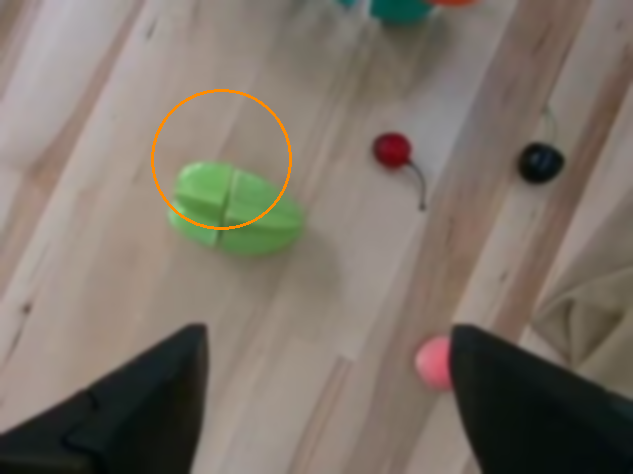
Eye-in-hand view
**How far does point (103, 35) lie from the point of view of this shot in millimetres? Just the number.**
337

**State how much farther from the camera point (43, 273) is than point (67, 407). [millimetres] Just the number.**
256

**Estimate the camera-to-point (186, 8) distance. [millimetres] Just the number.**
340

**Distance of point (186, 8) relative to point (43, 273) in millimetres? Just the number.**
195

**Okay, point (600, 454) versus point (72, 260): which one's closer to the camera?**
point (600, 454)

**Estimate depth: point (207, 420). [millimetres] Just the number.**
317

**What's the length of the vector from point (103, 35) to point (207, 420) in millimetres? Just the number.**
258

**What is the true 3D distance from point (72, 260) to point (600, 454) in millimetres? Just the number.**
322

